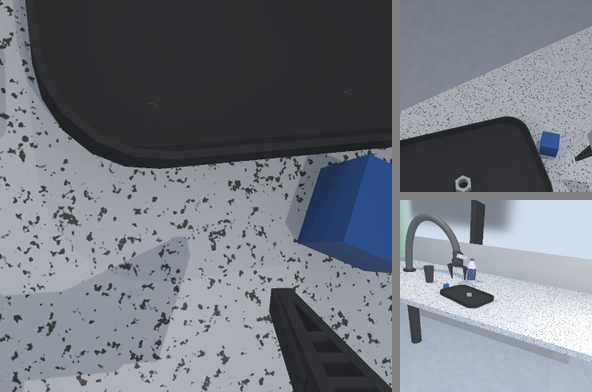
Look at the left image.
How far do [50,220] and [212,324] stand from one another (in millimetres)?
70

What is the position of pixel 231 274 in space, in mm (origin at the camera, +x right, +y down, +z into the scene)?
(13, 29, 186)

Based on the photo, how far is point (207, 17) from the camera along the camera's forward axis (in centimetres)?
19.0

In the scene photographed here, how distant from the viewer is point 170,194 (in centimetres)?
18.2

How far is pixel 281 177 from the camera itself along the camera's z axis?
0.20 meters

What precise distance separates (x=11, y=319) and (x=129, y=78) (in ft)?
0.30

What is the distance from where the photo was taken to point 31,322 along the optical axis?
16.4cm

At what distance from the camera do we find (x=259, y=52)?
195 millimetres

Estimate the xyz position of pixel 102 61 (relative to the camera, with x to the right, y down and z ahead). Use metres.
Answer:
(-0.034, -0.048, 0.177)

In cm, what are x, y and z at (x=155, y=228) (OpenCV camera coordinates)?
(-1.5, 1.2, 17.9)

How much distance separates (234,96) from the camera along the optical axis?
0.19 metres

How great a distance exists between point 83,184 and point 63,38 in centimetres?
5.2

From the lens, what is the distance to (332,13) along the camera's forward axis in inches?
8.10

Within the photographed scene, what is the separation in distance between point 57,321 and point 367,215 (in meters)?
0.11

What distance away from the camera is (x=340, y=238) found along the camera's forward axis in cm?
16.6

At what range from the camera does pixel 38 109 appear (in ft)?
0.56

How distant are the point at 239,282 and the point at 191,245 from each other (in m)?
0.02
